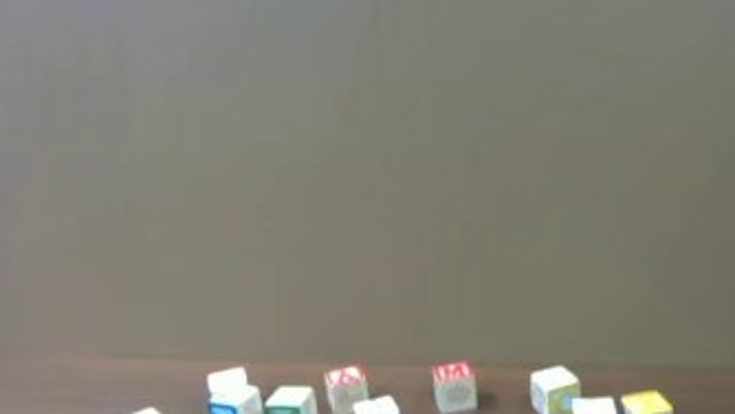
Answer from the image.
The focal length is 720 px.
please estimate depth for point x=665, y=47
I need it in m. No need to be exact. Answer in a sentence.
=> The distance from the camera to point x=665, y=47 is 0.54 m.
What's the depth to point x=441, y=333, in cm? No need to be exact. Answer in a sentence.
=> From where the picture was taken, point x=441, y=333 is about 67 cm away.
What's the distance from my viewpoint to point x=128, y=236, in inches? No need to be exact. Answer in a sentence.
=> The distance between the lens and point x=128, y=236 is 30 in.
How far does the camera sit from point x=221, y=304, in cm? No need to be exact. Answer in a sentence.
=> Point x=221, y=304 lies at roughly 74 cm from the camera.
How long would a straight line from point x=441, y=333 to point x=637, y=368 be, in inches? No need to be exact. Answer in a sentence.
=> Between point x=441, y=333 and point x=637, y=368, the distance is 7 in.
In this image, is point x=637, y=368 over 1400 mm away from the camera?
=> Nope
